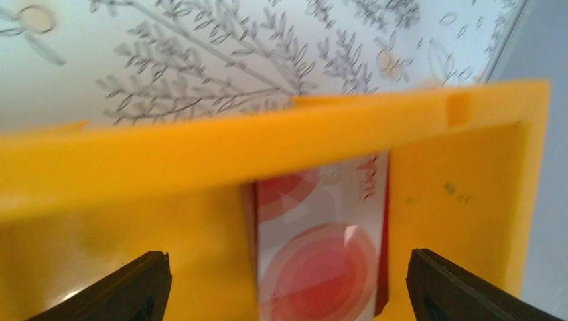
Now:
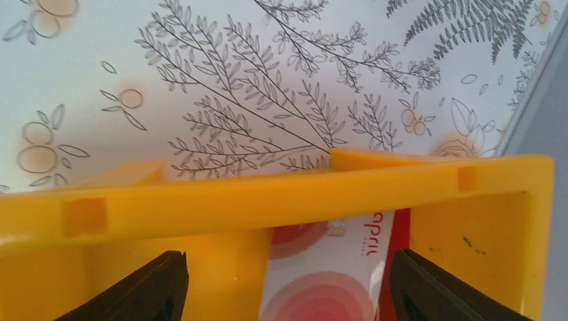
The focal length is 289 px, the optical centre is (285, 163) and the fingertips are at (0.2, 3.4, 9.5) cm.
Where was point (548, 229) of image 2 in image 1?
[538, 167]
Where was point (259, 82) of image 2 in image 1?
[211, 8]
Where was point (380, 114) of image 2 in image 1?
[355, 53]
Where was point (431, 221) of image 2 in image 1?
[412, 166]
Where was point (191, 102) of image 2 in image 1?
[123, 30]
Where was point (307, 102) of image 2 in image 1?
[270, 37]
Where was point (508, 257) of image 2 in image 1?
[495, 201]
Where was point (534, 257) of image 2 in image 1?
[522, 199]
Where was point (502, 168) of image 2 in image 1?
[494, 95]
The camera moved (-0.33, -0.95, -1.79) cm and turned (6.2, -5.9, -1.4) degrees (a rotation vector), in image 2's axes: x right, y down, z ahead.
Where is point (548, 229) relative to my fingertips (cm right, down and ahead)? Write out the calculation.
Same point in image 1: (538, 167)
Lens distortion: small
Corrected for the turn = (538, 167) rotated by (-6.2, 5.9, 1.4) degrees = (598, 208)
Shift in x = 598 - 548 = 50 px
Pixels from centre = 598 - 285 = 313 px
Depth = (focal length * move right - pixels from centre * move ahead) / shift = (289 * (-0.33) - 313 * (-1.79)) / 50 = (-95.37 - (-560.27)) / 50 = 464.9 / 50 = 9.3 cm
Right of the camera: about 8.6 cm
Down from the camera: about 2.2 cm
Offset = (right, down, depth) - fingertips = (8.6, 2.2, 9.3) - (0.2, 3.4, 9.5) = (8.4, -1.2, -0.2) cm
Would closing now pinch that exact spot? no
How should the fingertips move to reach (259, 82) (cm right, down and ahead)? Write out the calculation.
Same point in image 1: (211, 8)
Lens distortion: small
Corrected for the turn = (211, 8) rotated by (-6.2, 5.9, 1.4) degrees = (248, 47)
Shift in y = 47 - 82 = -35 px
Pixels from centre = 47 - 163 = -116 px
Depth = (focal length * move down - pixels from centre * move ahead) / shift = (289 * (-0.95) - (-116) * (-1.79)) / (-35) = (-274.55 - 207.64) / (-35) = -482.19 / (-35) = 13.8 cm
Right of the camera = (x - centre x) * depth / focal length = (259 - 285) * 13.8 / 289 = -1.2 cm
Down from the camera = (y - centre y) * depth / focal length = (82 - 163) * 13.8 / 289 = -3.9 cm
Offset = (right, down, depth) - fingertips = (-1.2, -3.9, 13.8) - (0.2, 3.4, 9.5) = (-1.4, -7.3, 4.3) cm
Would closing now pinch that exact spot? no
